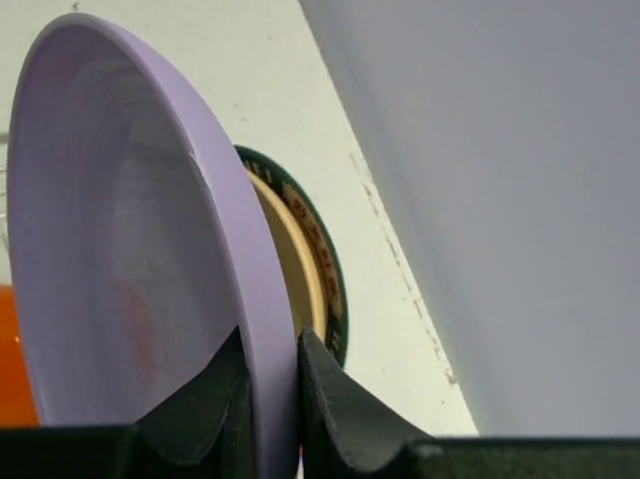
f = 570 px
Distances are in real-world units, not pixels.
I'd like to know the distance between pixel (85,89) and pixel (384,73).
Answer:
From pixel (85,89) to pixel (384,73) it is 53.6 centimetres.
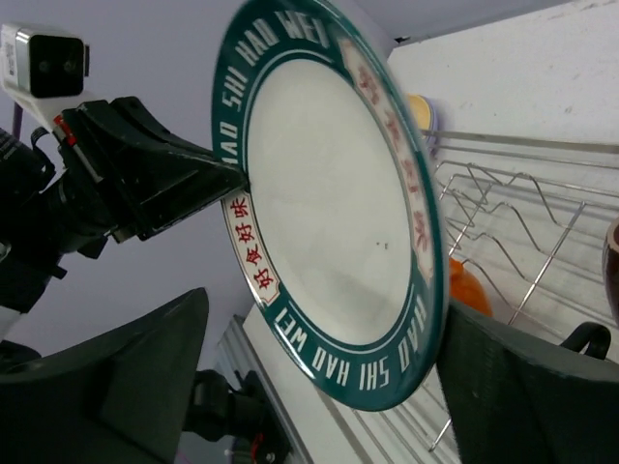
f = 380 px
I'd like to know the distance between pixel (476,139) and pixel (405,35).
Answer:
From pixel (476,139) to pixel (405,35) it is 45.4 centimetres.
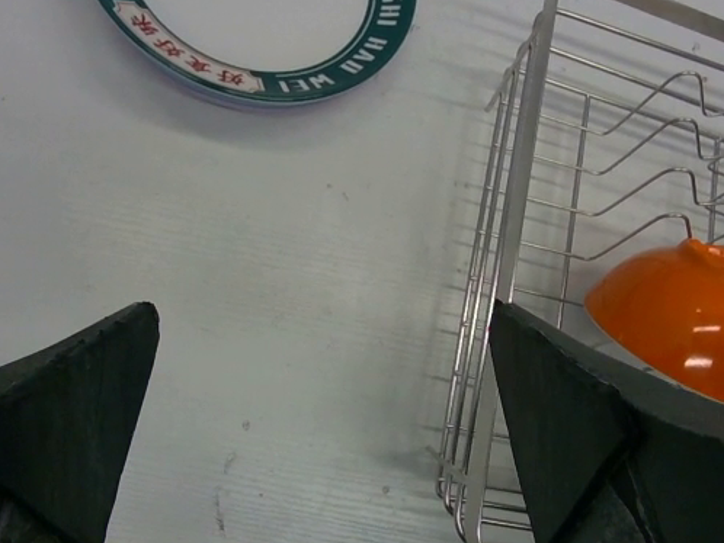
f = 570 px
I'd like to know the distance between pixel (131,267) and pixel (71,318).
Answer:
From pixel (131,267) to pixel (71,318) it is 4.2 centimetres.
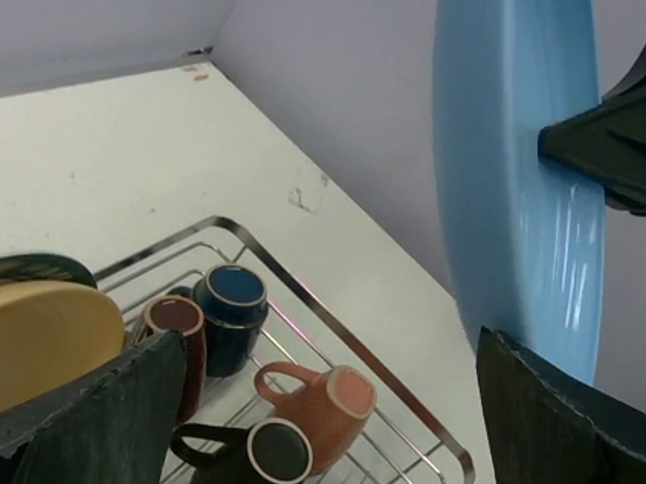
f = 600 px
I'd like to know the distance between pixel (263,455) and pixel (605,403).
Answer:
From pixel (263,455) to pixel (605,403) it is 33.2 centimetres.
